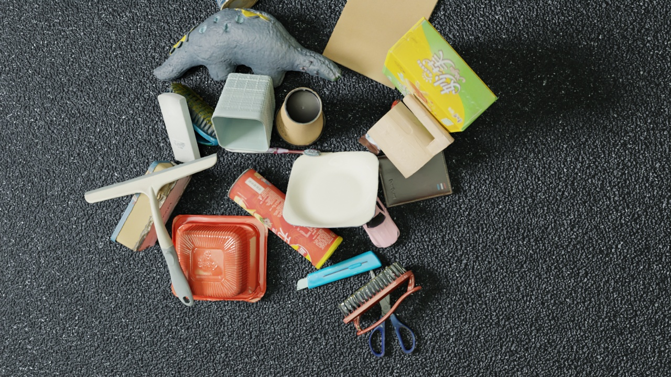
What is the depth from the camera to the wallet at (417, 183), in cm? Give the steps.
Edge pixels: (381, 182), (447, 167)
Real span across the view ≈ 12.2 cm
Apparent span = √((447 − 381)² + (182 − 167)²) = 68 px
Focal length ≈ 480 px
Depth = focal length × real span / apparent span = 480 × 12.2 / 68 = 86.1 cm
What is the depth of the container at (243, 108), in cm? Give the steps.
Edge pixels: (243, 73), (243, 152)
Real span across the view ≈ 13.9 cm
Apparent span = 152 − 73 = 79 px
Depth = focal length × real span / apparent span = 480 × 13.9 / 79 = 84.5 cm
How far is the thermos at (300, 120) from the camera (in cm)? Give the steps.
Edge pixels: (300, 87), (300, 146)
Real span across the view ≈ 10.2 cm
Apparent span = 146 − 87 = 59 px
Depth = focal length × real span / apparent span = 480 × 10.2 / 59 = 83.0 cm
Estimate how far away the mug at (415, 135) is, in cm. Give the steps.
Edge pixels: (386, 113), (429, 160)
Real span across the view ≈ 10.6 cm
Apparent span = √((429 − 386)² + (160 − 113)²) = 64 px
Depth = focal length × real span / apparent span = 480 × 10.6 / 64 = 79.5 cm
